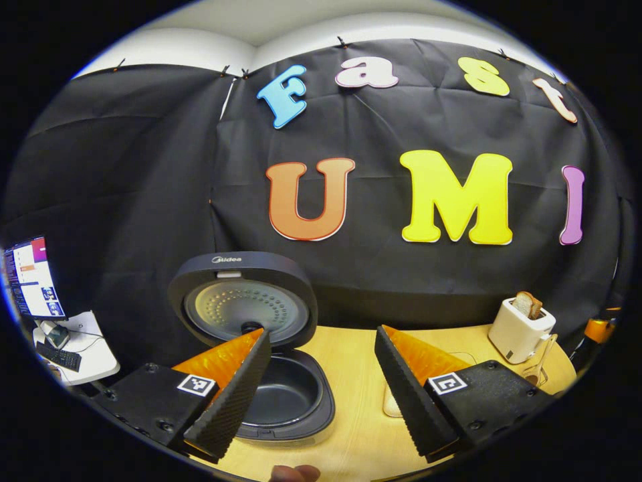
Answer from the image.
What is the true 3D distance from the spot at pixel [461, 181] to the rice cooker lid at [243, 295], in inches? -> 21.5 inches
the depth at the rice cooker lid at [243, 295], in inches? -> 10.8 inches
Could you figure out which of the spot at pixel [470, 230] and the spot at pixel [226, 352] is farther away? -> the spot at pixel [470, 230]
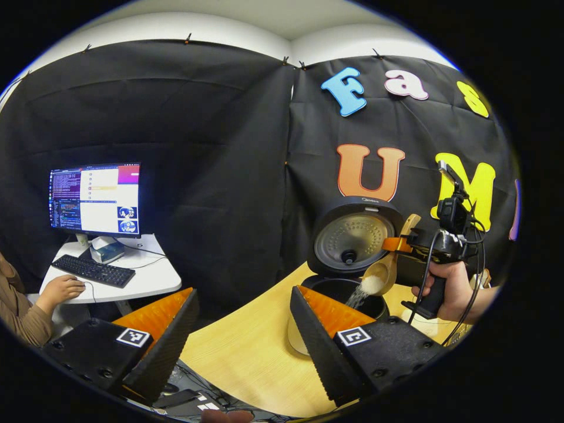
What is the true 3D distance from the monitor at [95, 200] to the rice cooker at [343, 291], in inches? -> 30.5 inches
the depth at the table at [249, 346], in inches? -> 12.3 inches
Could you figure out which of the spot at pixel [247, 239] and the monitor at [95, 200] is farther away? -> the spot at pixel [247, 239]
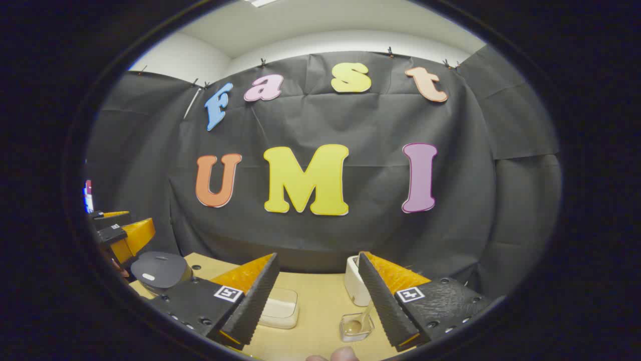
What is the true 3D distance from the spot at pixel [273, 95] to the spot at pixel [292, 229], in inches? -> 29.8 inches
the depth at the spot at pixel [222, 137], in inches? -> 29.1 inches
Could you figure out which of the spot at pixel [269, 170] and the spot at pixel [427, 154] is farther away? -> the spot at pixel [269, 170]
